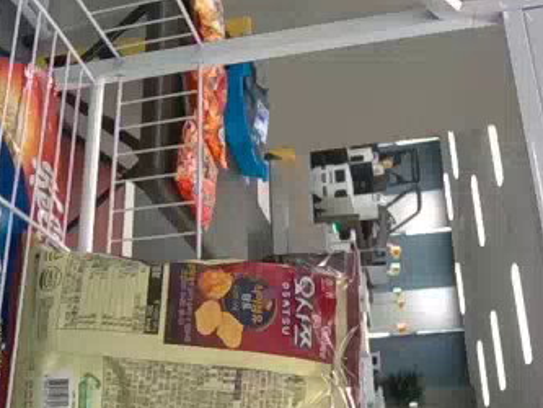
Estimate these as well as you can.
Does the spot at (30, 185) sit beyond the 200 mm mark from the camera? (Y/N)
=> Y.
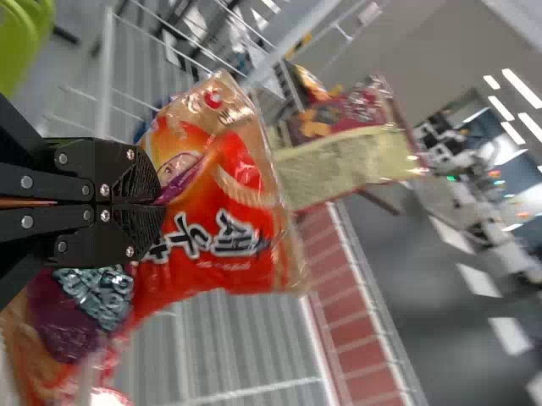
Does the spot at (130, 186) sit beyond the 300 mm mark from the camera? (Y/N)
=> N.
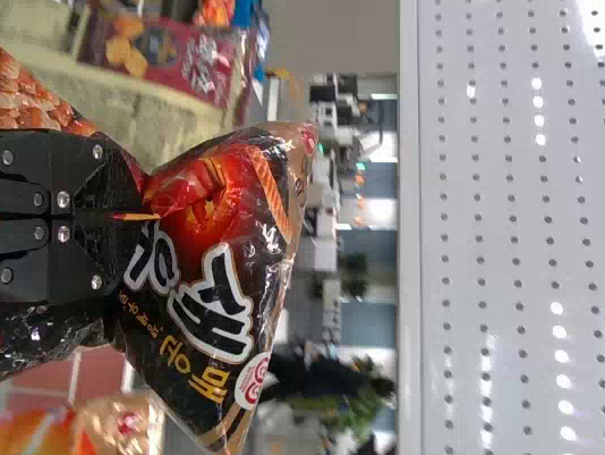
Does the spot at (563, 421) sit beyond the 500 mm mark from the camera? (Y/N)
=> N.
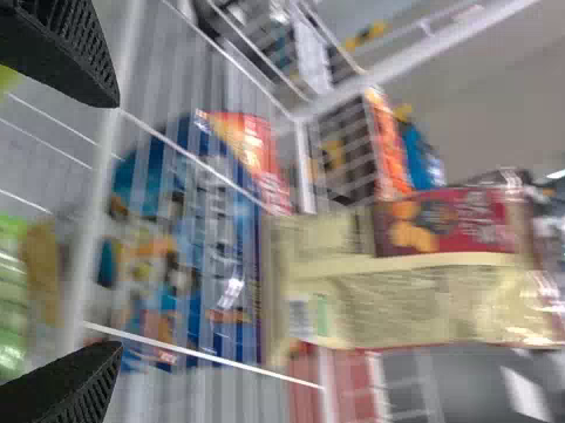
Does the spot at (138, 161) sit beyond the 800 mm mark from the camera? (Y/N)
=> N.
